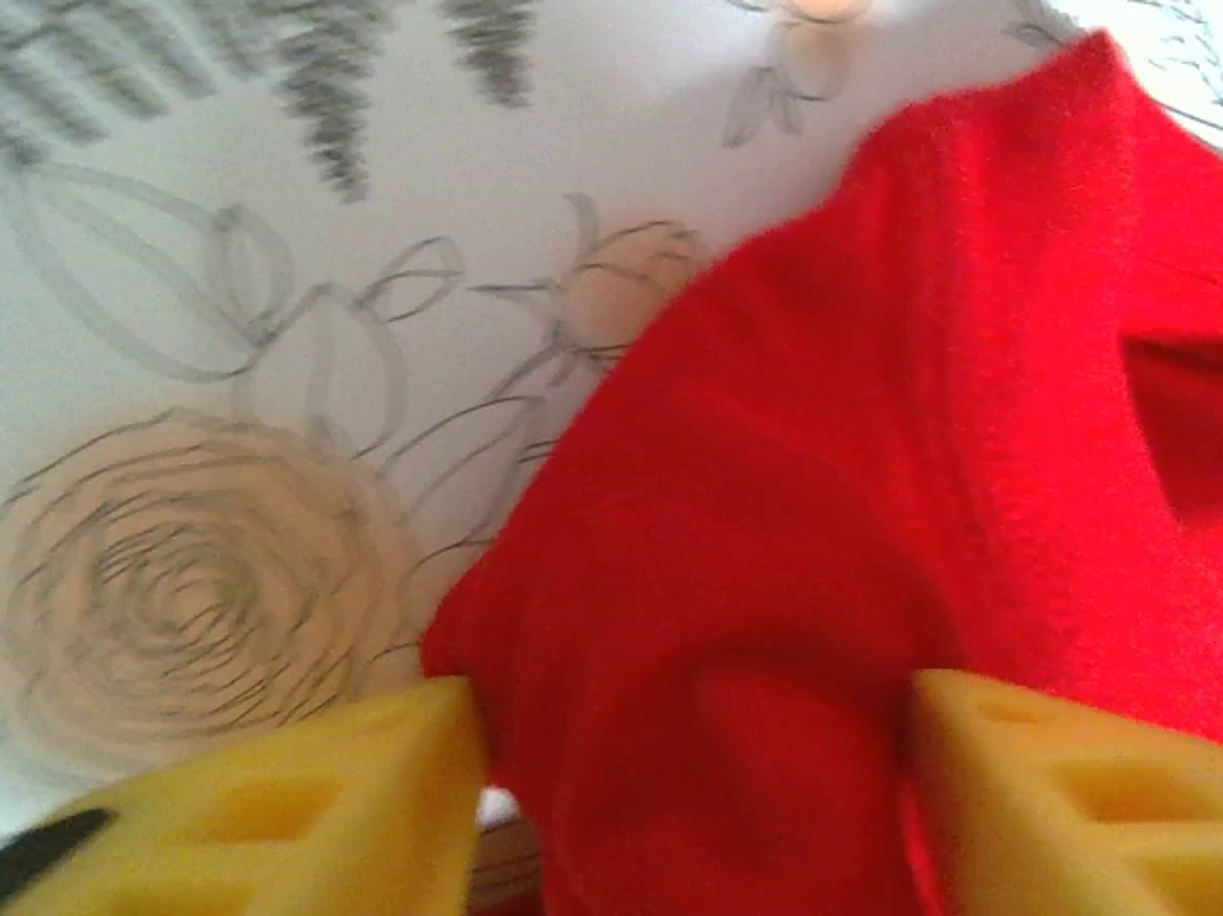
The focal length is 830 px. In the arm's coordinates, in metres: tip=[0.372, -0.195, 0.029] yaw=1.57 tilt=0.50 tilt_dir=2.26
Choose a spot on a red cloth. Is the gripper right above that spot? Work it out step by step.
Red cloth: at (976, 420)
Going straight down, the gripper lands at: (694, 709)
Error right in the picture ≈ 0.030 m
Error up in the picture ≈ 0.032 m
Picture right, in the arm's axes = (cos(yaw), sin(yaw)) = (cos(1.57), sin(1.57)) = (0.001, 1.000)
Picture up, in the arm's axes = (-sin(yaw), cos(yaw)) = (-1.000, 0.001)
Move = error right × picture right + error up × picture up = 0.030 × (0.001, 1.000) + 0.032 × (-1.000, 0.001) = (-0.032, 0.030) m
Target = tip + move = (0.372, -0.195) + (-0.032, 0.030) = (0.340, -0.165) m
Length of the move = √((-0.032)² + 0.030²) = 0.044 m
Lined up (within 0.02 m)? 0.044 ≥ 0.02, so no
